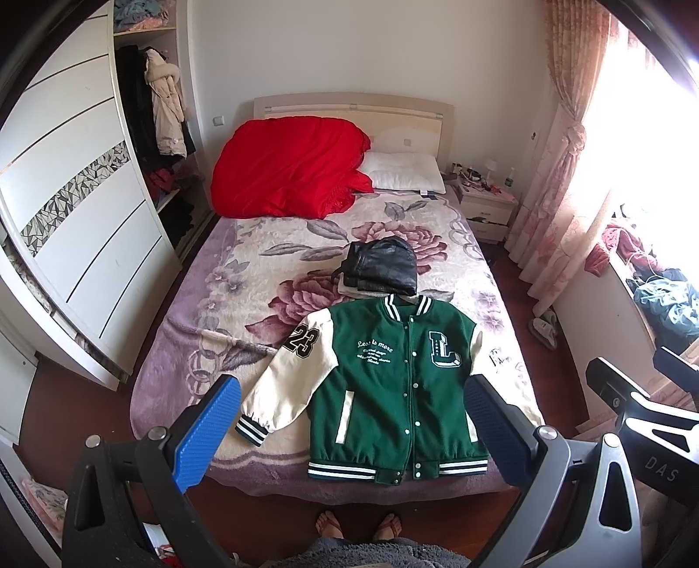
> what is distance between the bed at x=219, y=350 and the white pillow at x=402, y=173
Use millimetres. Leave out the unit.
1204
> Set the gripper width for the black leather garment: how wide is it? Use millimetres. Leave out the unit.
226
> Compare the red duvet with the black leather garment: which one is closer to the camera?
black leather garment
> Of the nightstand and the green varsity jacket, which has the smaller depth?
green varsity jacket
